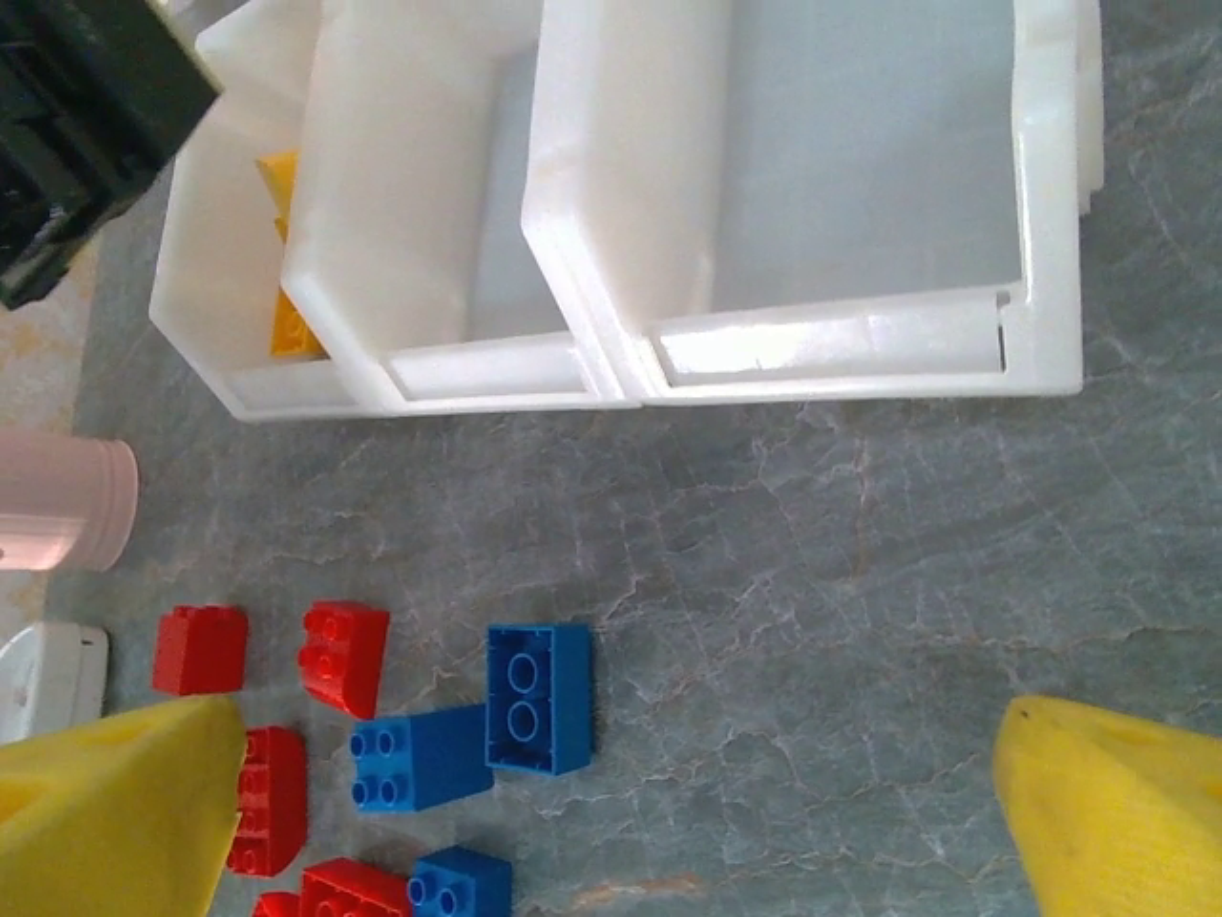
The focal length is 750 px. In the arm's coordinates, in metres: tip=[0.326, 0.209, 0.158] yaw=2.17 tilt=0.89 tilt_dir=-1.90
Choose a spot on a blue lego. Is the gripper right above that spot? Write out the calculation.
Blue lego: pixel (539, 698)
Where the gripper would land: (923, 669)
Gap right in the picture ~ -0.123 m
Gap up in the picture ~ -0.013 m
Picture right, in the arm's axes = (cos(yaw), sin(yaw)) = (cos(2.17), sin(2.17)) = (-0.564, 0.826)
Picture up, in the arm's axes = (-sin(yaw), cos(yaw)) = (-0.826, -0.564)
Move = gap right * picture right + gap up * picture up = -0.123 * (-0.564, 0.826) + (-0.013) * (-0.826, -0.564) = (0.080, -0.094) m
New position = tip + move = (0.326, 0.209) + (0.080, -0.094) = (0.406, 0.115) m
Distance to move = sqrt(0.080**2 + (-0.094)**2) = 0.123 m
Lined up (within 0.02 m)? 0.123 >= 0.02, so no
